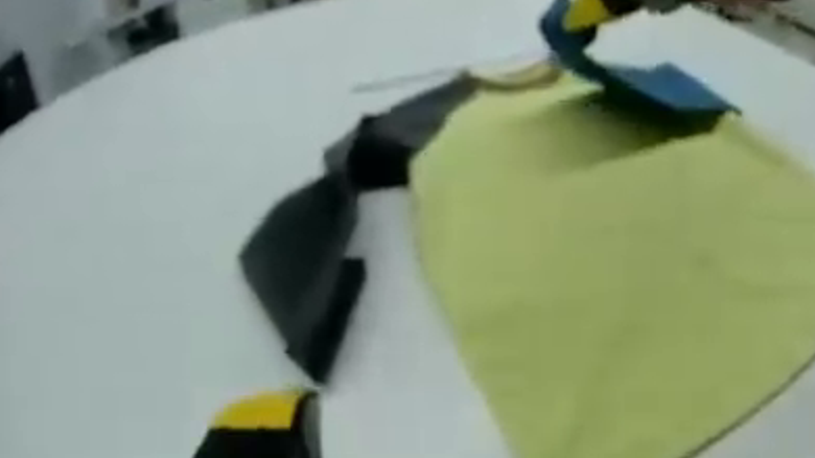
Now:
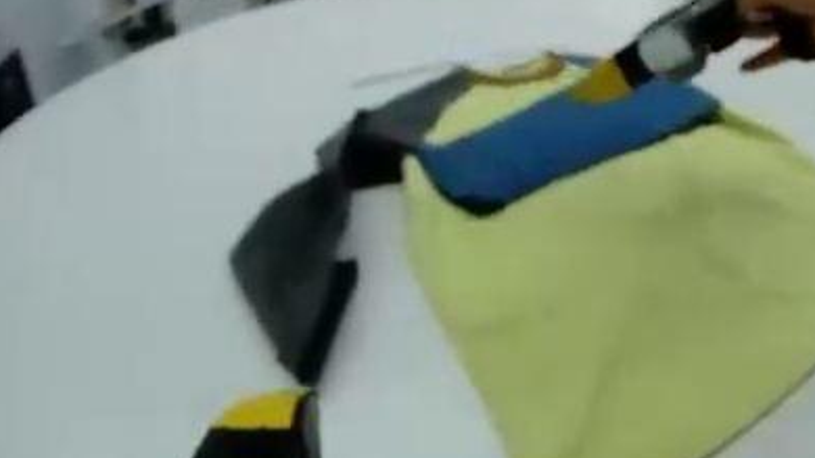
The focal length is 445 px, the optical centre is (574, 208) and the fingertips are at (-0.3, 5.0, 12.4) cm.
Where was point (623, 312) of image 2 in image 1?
[621, 309]
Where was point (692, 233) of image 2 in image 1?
[688, 234]
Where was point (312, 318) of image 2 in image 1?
[320, 316]
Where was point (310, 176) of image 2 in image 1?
[318, 178]
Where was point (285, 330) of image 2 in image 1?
[294, 327]
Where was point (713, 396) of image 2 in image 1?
[708, 390]
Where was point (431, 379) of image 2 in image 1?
[435, 374]
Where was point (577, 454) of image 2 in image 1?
[576, 446]
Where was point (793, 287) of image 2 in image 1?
[786, 287]
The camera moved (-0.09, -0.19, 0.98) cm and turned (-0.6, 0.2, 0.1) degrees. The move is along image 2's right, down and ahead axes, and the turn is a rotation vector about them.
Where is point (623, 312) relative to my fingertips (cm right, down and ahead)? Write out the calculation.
Match in image 1: (621, 309)
Lens distortion: small
Without the rotation = (621, 309) rotated by (0.6, -0.2, -0.1) degrees = (619, 304)
Shift in y = 304 − 312 = -8 px, too small to triangulate
Depth by eye ≈ 24.2 cm
Right of the camera = (x − centre x) × depth / focal length = (623 − 574) × 24.2 / 445 = 2.7 cm
Down from the camera = (y − centre y) × depth / focal length = (312 − 208) × 24.2 / 445 = 5.7 cm
From the fingertips = (right, down, depth) − fingertips = (2.7, 5.7, 24.2) − (-0.3, 5.0, 12.4) = (3.0, 0.7, 11.8) cm
Between the fingers? no
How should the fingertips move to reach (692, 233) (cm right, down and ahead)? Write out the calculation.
Match in image 1: (688, 234)
Lens distortion: small
Without the rotation = (688, 234) rotated by (0.6, -0.2, -0.1) degrees = (686, 229)
Shift in x = 686 − 692 = -6 px, too small to triangulate
Depth by eye ≈ 29.8 cm
Right of the camera ≈ 8.1 cm
Down from the camera ≈ 1.7 cm
From the fingertips = (right, down, depth) − fingertips = (8.1, 1.7, 29.8) − (-0.3, 5.0, 12.4) = (8.4, -3.3, 17.4) cm
Between the fingers? no
